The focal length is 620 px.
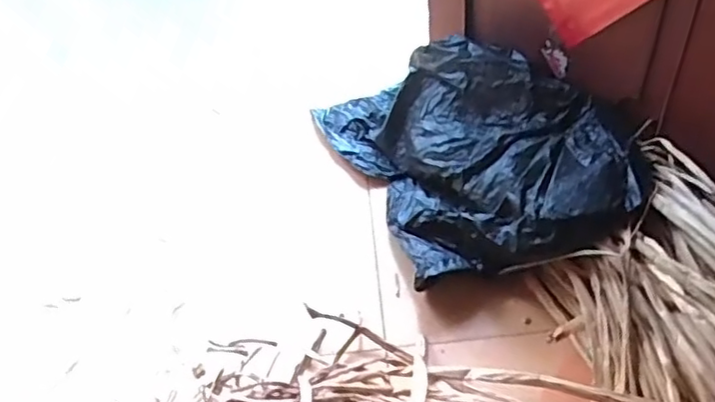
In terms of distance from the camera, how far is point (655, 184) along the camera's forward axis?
2.958ft

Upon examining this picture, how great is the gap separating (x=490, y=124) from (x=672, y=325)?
16.79 inches

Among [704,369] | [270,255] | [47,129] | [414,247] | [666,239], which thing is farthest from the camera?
[47,129]

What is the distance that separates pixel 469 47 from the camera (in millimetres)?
1070

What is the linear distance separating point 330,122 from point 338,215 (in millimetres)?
258

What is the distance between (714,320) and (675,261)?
86 millimetres

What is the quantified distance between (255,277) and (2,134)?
0.792 meters

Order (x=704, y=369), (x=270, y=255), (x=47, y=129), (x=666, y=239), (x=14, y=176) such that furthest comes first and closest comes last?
(x=47, y=129), (x=14, y=176), (x=270, y=255), (x=666, y=239), (x=704, y=369)

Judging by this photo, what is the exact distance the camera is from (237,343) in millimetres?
940

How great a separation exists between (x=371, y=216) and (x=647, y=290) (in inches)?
18.19

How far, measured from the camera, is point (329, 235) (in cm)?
108.9

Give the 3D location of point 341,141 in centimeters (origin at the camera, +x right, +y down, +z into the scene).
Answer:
(-3.3, -11.9, 125.1)

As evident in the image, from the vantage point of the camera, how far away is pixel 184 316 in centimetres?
99.4

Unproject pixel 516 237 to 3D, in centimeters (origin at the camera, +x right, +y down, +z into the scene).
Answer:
(22.8, 5.2, 89.1)

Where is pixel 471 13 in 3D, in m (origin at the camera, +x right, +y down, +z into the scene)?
(0.227, -0.372, 1.239)

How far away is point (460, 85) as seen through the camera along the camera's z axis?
1074 millimetres

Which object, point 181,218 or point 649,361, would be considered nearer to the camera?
point 649,361

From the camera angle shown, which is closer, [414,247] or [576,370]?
[576,370]

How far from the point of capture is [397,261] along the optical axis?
1.014 meters

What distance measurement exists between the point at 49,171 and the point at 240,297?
583 millimetres

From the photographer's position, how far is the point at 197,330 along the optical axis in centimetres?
96.8

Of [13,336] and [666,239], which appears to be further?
[13,336]

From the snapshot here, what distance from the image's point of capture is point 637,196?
0.857 m
